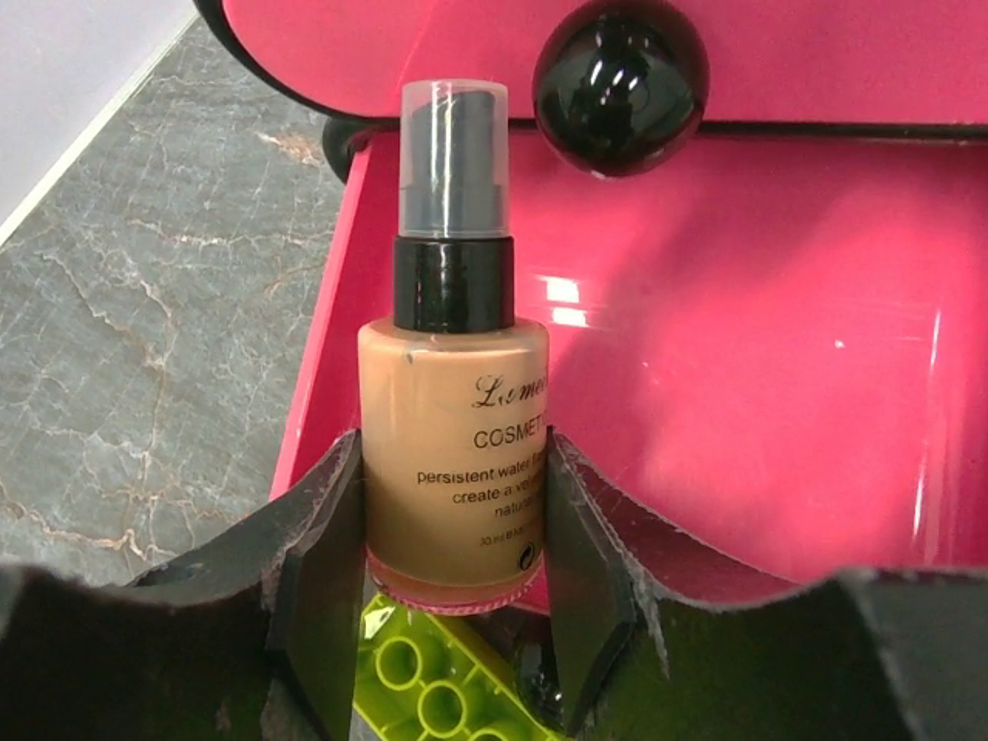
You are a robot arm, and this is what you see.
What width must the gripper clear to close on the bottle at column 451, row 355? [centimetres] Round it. Around 3 centimetres, I'd say.
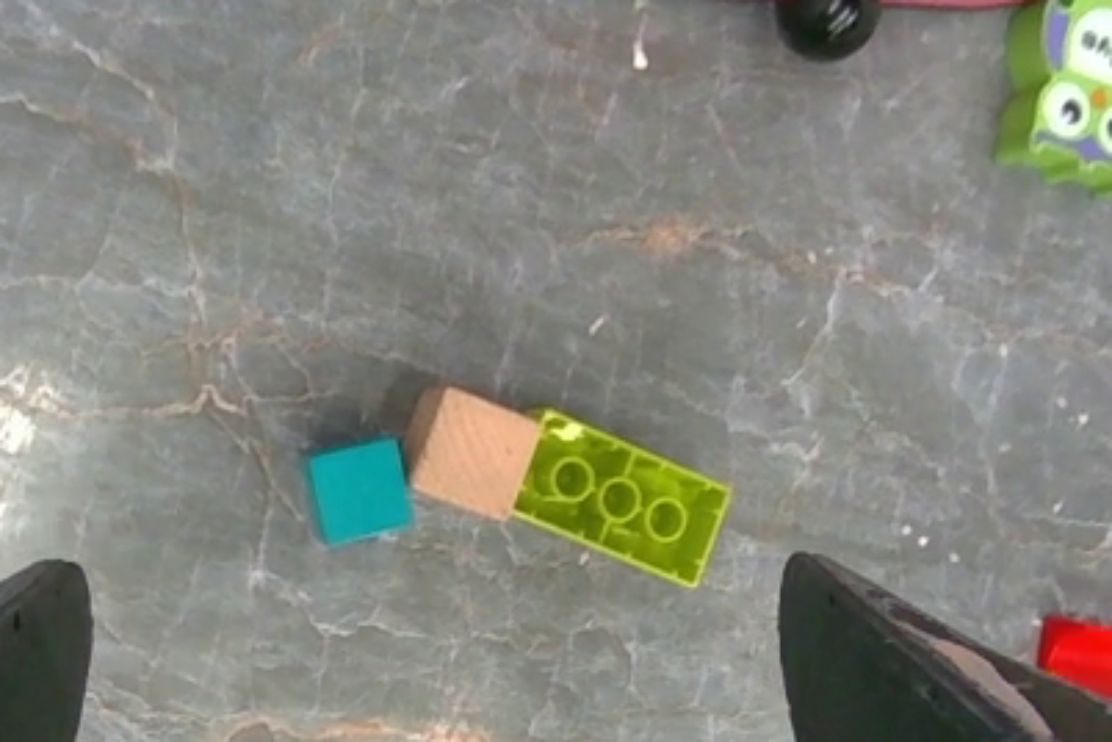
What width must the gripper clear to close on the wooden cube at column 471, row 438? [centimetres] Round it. Around 3 centimetres, I'd say.
